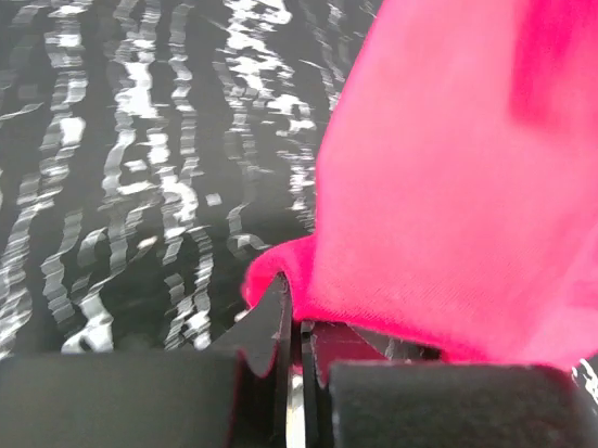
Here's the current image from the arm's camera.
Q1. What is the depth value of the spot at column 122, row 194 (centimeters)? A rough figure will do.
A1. about 33cm

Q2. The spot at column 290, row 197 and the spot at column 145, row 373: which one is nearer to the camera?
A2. the spot at column 145, row 373

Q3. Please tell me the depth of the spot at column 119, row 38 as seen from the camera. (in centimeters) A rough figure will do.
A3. about 39cm

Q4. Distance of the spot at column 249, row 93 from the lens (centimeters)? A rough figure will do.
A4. about 38cm

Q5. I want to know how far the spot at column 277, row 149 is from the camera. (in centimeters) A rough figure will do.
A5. about 36cm

